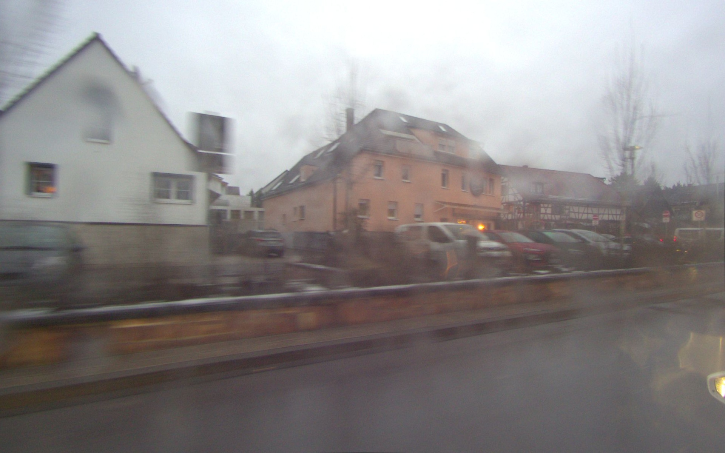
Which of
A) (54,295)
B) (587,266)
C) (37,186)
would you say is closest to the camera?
(54,295)

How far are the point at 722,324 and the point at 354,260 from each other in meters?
6.16

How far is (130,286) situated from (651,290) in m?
10.7

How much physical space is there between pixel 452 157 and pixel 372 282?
25.2 meters

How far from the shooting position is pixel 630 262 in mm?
10487

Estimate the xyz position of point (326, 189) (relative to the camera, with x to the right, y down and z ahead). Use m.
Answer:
(-2.64, -2.54, 24.97)

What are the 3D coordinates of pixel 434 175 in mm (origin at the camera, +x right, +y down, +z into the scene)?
(5239, -3878, 28030)

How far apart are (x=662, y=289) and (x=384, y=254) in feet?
25.1

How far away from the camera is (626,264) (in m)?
10.1

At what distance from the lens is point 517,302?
7.07 m

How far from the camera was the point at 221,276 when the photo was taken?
5129 millimetres

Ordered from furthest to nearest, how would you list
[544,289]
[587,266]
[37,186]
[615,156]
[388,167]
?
[388,167] → [37,186] → [615,156] → [587,266] → [544,289]

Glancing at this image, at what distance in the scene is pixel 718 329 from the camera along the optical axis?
6.11 m

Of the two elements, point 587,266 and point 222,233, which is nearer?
point 222,233

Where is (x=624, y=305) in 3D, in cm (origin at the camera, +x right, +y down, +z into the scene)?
(549, 155, 788)

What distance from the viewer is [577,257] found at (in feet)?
35.9

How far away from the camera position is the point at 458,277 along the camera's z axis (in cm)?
687

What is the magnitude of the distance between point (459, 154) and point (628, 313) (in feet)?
85.8

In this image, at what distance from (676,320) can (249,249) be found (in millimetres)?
7248

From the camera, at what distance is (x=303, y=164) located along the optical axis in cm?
2915

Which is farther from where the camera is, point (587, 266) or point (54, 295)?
point (587, 266)

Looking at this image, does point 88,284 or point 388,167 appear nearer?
point 88,284

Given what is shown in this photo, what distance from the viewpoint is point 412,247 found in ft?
24.7
